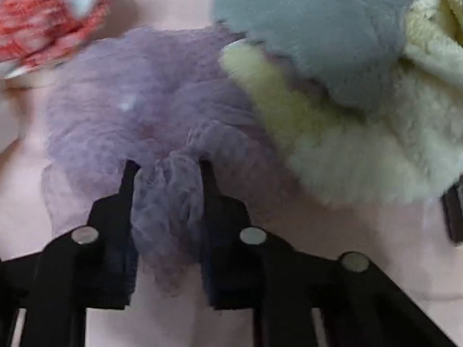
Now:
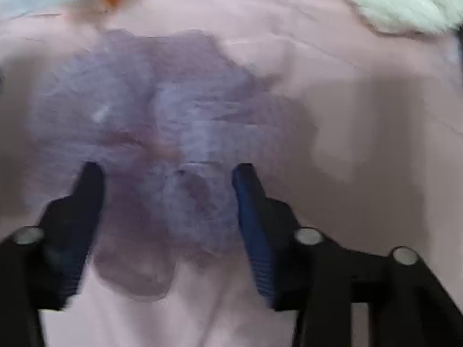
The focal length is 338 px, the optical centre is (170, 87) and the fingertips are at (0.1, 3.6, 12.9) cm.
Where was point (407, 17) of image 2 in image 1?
[373, 190]
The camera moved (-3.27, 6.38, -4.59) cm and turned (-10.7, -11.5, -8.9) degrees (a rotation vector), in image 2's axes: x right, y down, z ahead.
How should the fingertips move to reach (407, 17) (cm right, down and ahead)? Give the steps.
In image 1: (373, 190)
Lens distortion: too large to triangulate
Depth by eye: about 13.0 cm
Right of the camera: about 11.4 cm
Down from the camera: about -3.4 cm
Offset = (right, down, depth) - fingertips = (11.4, -3.4, 13.0) - (0.1, 3.6, 12.9) = (11.3, -7.0, 0.1) cm
Between the fingers? no
